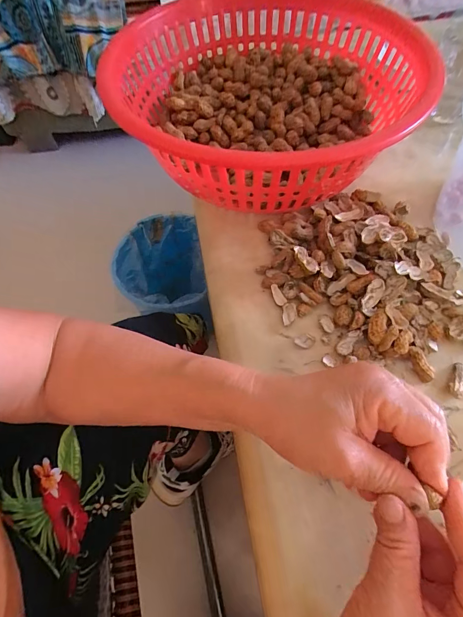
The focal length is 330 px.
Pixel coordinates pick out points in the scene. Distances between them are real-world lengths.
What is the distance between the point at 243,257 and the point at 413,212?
211 millimetres

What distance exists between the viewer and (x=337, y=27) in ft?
1.39

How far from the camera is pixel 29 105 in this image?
39.46 inches

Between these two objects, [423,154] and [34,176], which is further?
[34,176]

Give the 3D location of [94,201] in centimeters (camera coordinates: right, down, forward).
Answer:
(-60.0, -47.2, 144.8)

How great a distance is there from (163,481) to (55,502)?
32.7cm

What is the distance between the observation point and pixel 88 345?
262 millimetres

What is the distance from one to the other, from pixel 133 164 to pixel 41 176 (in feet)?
1.50

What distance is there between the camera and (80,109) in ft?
3.25

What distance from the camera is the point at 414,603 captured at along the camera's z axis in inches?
6.32

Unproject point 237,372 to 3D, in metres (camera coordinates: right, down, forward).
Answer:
(0.004, 0.043, 0.225)

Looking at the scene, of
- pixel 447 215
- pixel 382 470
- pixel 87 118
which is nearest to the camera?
pixel 382 470

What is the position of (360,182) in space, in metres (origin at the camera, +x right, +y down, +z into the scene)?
(0.155, -0.152, 0.393)

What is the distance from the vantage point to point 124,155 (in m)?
1.21

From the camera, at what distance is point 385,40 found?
38.8cm

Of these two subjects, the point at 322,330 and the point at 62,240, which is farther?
the point at 62,240

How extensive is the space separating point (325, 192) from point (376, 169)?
121 millimetres

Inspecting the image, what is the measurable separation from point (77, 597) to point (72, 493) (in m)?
0.12

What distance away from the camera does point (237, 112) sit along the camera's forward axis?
43.0 cm

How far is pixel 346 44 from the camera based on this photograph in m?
0.42

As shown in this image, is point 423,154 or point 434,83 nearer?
point 434,83

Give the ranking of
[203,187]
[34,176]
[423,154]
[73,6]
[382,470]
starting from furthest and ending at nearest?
[34,176] > [73,6] > [423,154] > [203,187] > [382,470]

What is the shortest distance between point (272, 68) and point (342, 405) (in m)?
0.47
